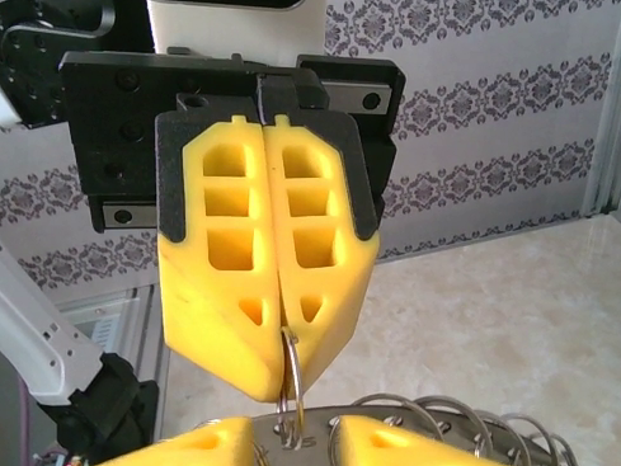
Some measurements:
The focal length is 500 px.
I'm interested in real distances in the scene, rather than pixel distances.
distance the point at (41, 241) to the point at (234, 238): 0.766 m
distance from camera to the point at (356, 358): 0.645 m
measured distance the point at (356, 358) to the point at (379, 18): 0.443 m
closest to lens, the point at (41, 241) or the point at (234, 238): The point at (234, 238)
